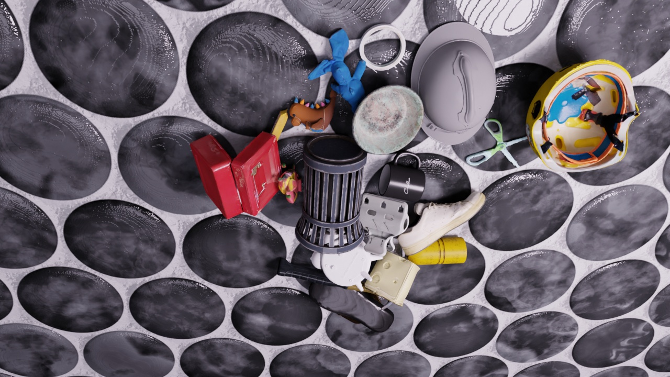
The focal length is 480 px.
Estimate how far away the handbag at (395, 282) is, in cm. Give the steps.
Edges: (401, 256), (382, 297)
True span across the view ≈ 11.8 cm
Apparent span = sqrt((401 - 382)^2 + (297 - 256)^2) = 45 px
Distance = focal length * true span / apparent span = 480 * 11.8 / 45 = 125.9 cm
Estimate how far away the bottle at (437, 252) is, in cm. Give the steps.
Edges: (408, 256), (467, 253)
True span across the view ≈ 15.6 cm
Apparent span = sqrt((467 - 408)^2 + (256 - 253)^2) = 59 px
Distance = focal length * true span / apparent span = 480 * 15.6 / 59 = 126.9 cm
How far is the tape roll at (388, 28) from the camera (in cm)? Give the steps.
Edges: (358, 47), (405, 47)
True span across the view ≈ 9.5 cm
Apparent span = 405 - 358 = 47 px
Distance = focal length * true span / apparent span = 480 * 9.5 / 47 = 97.0 cm
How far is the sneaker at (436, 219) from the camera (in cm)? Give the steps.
Edges: (400, 245), (481, 192)
True span across the view ≈ 24.3 cm
Apparent span = sqrt((481 - 400)^2 + (245 - 192)^2) = 97 px
Distance = focal length * true span / apparent span = 480 * 24.3 / 97 = 120.2 cm
